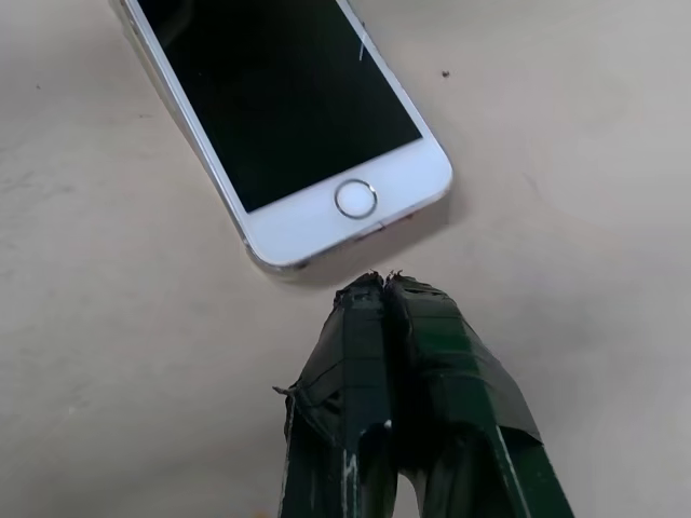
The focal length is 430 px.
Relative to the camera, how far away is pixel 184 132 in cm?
11.4

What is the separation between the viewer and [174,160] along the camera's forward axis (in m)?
0.114

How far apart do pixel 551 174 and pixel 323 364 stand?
0.341 ft

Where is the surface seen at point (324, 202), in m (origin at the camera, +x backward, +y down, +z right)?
(-0.110, -0.015, -0.004)

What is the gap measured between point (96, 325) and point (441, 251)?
0.299ft

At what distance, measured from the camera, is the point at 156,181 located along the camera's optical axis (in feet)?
0.368

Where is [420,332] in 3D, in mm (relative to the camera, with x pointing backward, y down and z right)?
(-69, 12, 13)

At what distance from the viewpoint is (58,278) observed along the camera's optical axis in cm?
10.4

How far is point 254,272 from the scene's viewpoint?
111 mm

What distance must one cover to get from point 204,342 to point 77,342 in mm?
30

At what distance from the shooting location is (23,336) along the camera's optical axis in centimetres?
10.0

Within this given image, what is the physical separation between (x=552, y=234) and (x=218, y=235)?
97mm

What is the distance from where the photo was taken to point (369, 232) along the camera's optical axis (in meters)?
0.112

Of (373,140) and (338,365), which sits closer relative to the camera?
(338,365)

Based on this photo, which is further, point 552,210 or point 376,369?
point 552,210

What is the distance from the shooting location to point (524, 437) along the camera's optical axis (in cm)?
5.7

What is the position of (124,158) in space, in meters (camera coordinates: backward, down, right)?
(-0.112, -0.027, -0.057)

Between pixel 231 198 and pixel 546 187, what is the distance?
9.4 centimetres

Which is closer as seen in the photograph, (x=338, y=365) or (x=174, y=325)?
(x=338, y=365)

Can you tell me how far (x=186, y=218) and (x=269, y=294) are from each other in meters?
0.029

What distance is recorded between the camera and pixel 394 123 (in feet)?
0.392
